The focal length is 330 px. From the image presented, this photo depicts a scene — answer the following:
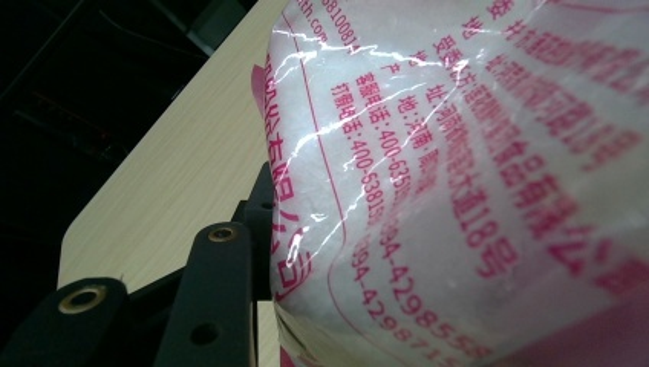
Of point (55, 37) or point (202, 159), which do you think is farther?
point (55, 37)

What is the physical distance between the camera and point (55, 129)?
161.1cm

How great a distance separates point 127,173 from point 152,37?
1433 millimetres

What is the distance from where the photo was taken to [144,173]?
1.354 feet

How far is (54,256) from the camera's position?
121.0 cm

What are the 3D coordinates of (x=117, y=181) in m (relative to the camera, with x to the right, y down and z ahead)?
(-0.286, -0.004, 0.456)

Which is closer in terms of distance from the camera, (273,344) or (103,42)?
(273,344)

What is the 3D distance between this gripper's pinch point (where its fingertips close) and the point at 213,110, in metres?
0.316

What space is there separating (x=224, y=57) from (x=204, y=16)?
1272 mm

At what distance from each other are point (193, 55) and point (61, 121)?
0.733 m

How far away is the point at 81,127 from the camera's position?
5.576 ft

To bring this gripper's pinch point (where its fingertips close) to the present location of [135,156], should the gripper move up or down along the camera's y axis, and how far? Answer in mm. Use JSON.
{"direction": "up", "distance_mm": 40}

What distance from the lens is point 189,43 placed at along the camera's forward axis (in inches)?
61.00

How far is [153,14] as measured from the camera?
1.446m

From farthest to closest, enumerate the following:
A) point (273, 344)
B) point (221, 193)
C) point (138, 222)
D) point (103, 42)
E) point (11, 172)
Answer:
point (103, 42) > point (11, 172) > point (138, 222) > point (221, 193) > point (273, 344)

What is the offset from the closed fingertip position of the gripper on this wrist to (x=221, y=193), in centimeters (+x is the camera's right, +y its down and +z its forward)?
(-10.2, 0.7, 18.4)

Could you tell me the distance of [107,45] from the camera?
145.9cm

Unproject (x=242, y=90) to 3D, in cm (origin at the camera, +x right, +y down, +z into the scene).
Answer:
(-9.0, -10.2, 36.5)

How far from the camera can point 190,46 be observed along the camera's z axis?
157.5 centimetres

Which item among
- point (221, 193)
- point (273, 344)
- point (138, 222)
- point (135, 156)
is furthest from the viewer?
point (135, 156)

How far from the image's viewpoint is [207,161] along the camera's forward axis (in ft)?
1.104

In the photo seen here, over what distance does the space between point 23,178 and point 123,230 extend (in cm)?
113.3

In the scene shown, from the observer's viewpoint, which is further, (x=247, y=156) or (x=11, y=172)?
(x=11, y=172)

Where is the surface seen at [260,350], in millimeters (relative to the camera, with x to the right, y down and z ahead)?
(-37, 98, 194)

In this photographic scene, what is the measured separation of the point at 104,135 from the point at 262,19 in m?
1.713

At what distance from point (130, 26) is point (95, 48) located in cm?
23.2
